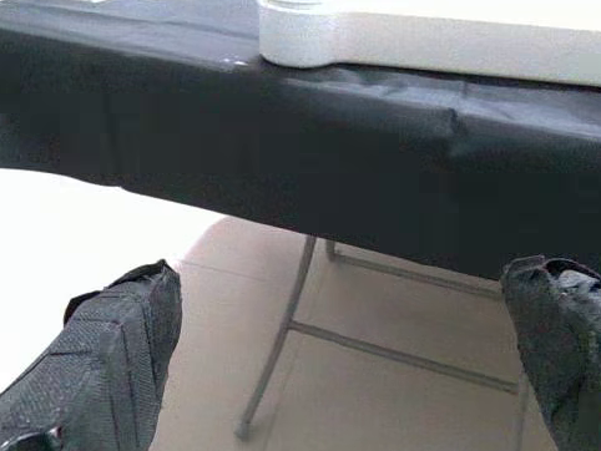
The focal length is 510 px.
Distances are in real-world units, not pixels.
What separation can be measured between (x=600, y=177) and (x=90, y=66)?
0.332m

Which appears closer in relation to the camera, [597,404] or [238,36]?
[597,404]

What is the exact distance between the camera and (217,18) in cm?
42.2

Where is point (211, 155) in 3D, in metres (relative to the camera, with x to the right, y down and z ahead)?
(-0.062, -0.048, 0.345)

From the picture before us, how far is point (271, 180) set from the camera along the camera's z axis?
13.26 inches

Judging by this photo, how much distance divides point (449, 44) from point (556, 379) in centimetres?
28.3

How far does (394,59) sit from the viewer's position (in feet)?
1.089

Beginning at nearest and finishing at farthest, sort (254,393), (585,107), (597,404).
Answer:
(597,404), (585,107), (254,393)

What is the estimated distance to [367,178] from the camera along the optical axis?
1.026ft

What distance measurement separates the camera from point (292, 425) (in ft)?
2.993

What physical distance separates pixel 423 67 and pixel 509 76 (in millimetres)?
56

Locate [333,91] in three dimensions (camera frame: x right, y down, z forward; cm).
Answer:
(2.0, -8.2, 30.9)

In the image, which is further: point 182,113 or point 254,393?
point 254,393

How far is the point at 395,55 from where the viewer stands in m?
0.331

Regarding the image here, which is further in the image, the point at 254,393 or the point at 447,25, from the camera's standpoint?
the point at 254,393

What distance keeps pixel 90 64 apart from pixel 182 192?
110mm

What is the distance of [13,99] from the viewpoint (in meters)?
0.386

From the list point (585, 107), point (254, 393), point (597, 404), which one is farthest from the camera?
point (254, 393)

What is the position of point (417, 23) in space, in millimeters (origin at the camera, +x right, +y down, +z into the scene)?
(74, -129, 319)

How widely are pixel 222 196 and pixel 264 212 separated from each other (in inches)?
1.32

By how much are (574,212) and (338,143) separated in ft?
0.462

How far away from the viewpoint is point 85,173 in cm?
39.5

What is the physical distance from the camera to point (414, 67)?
0.333 m
